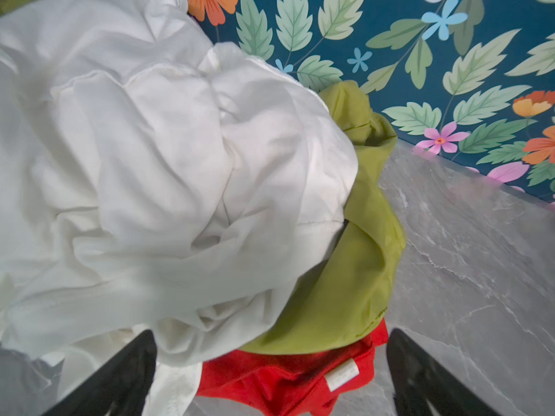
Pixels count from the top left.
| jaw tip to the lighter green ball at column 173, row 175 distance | Not in this picture. |
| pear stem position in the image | Not in the image. |
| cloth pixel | column 278, row 381 |
